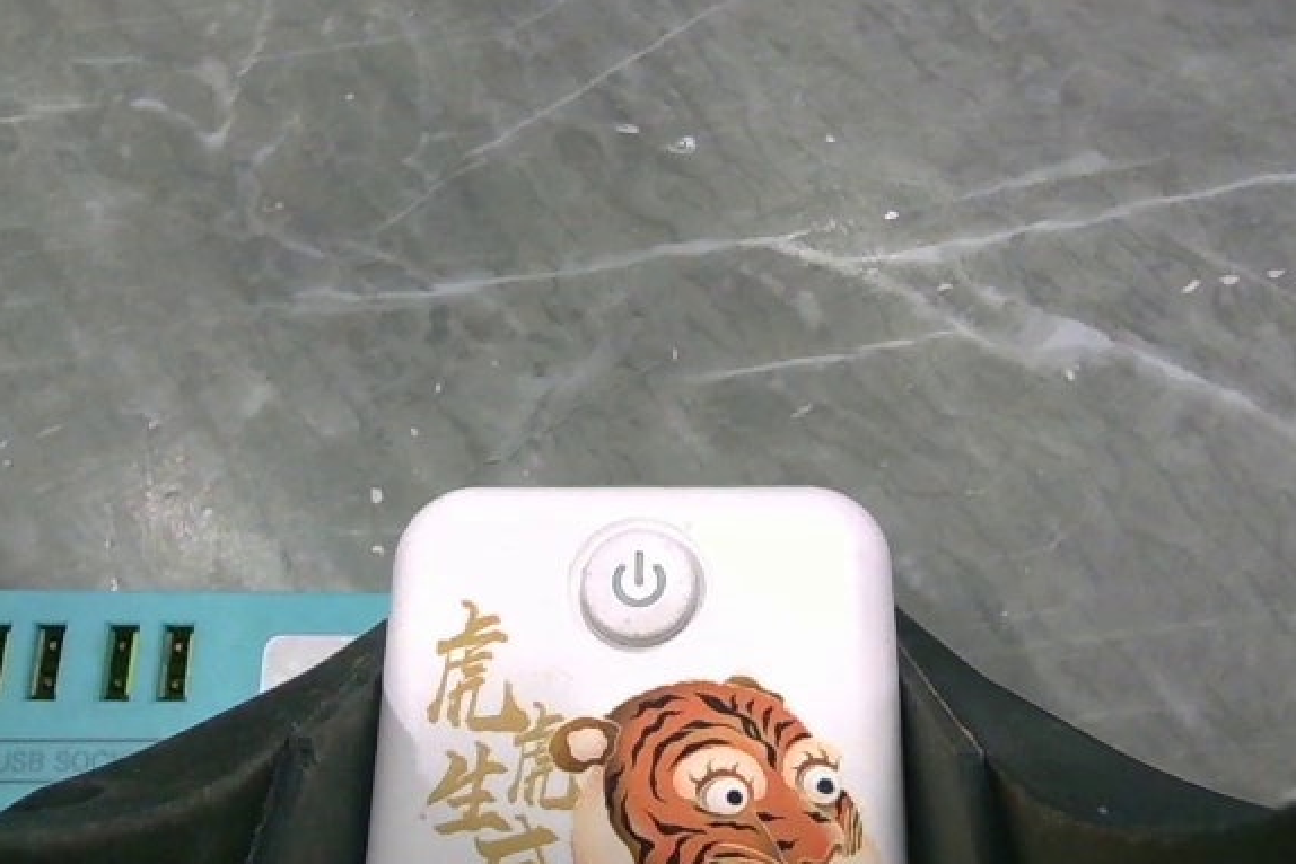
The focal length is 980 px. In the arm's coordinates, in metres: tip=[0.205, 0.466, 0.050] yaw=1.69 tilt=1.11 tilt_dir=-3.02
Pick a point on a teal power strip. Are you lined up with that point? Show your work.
Teal power strip: at (53, 677)
Spot straight below the gripper: (661, 621)
Gap right in the picture ~ -0.104 m
Gap up in the picture ~ -0.008 m
Picture right, in the arm's axes = (cos(yaw), sin(yaw)) = (cos(1.69), sin(1.69)) = (-0.119, 0.993)
Picture up, in the arm's axes = (-sin(yaw), cos(yaw)) = (-0.993, -0.119)
Move = gap right * picture right + gap up * picture up = -0.104 * (-0.119, 0.993) + (-0.008) * (-0.993, -0.119) = (0.020, -0.102) m
Target = tip + move = (0.205, 0.466) + (0.020, -0.102) = (0.225, 0.364) m
Length of the move = sqrt(0.020**2 + (-0.102)**2) = 0.104 m
Lined up (within 0.02 m)? 0.104 >= 0.02, so no
